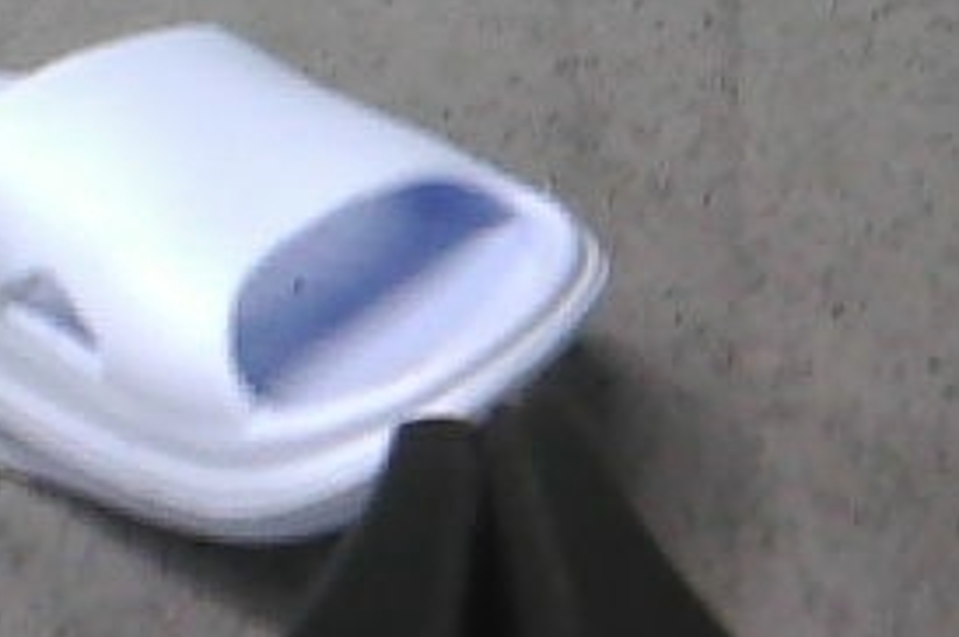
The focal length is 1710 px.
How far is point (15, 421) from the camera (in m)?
0.337
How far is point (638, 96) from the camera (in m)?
0.484
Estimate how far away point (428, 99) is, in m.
0.494
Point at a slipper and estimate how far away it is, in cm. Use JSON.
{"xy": [152, 278], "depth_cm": 30.0}
